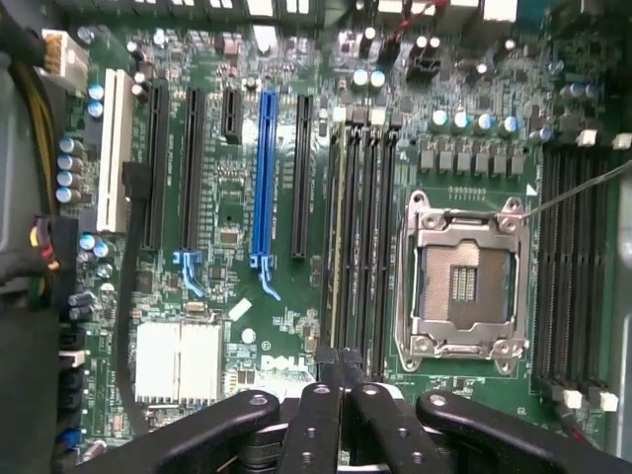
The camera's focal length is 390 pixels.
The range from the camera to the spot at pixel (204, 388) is 8.3 in.
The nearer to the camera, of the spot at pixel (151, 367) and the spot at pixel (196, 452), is the spot at pixel (196, 452).
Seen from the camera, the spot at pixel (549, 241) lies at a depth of 8.8 in.
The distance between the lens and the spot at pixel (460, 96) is 8.9 in.
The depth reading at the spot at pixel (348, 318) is 8.7 in.
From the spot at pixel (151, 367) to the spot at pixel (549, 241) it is 9.3 in.
